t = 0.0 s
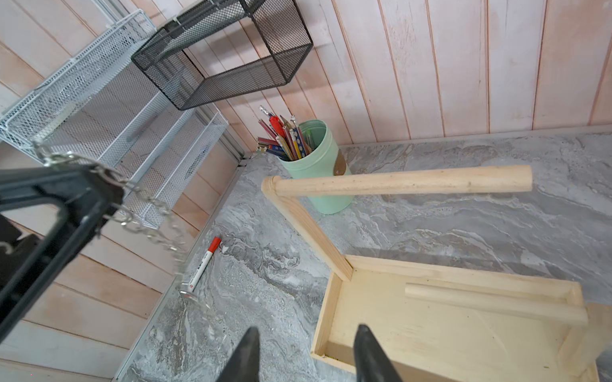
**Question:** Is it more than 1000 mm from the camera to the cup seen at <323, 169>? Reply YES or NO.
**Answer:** NO

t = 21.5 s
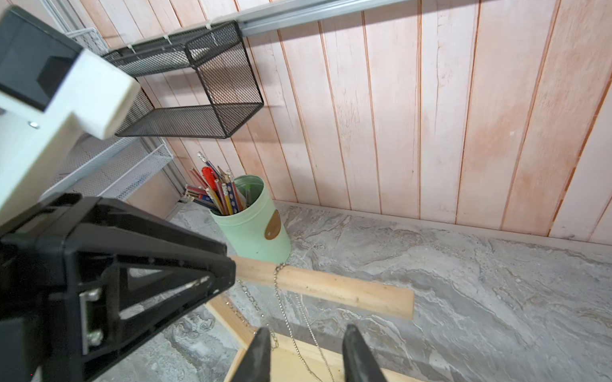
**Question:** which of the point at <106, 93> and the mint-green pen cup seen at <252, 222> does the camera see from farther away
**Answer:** the mint-green pen cup seen at <252, 222>

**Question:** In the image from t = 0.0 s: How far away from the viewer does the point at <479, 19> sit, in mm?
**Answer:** 390 mm

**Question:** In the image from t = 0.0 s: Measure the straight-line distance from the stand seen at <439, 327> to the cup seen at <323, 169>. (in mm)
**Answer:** 285 mm

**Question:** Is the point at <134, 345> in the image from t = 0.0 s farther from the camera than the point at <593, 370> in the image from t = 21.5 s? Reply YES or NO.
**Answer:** YES

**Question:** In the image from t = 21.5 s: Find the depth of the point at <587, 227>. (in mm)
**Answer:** 398 mm

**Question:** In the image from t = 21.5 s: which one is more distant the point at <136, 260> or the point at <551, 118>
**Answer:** the point at <551, 118>

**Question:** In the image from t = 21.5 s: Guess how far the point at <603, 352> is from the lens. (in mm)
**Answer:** 316 mm

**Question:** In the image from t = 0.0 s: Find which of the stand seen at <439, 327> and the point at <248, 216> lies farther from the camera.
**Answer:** the point at <248, 216>

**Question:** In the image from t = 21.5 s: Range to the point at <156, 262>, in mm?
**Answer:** 141 mm

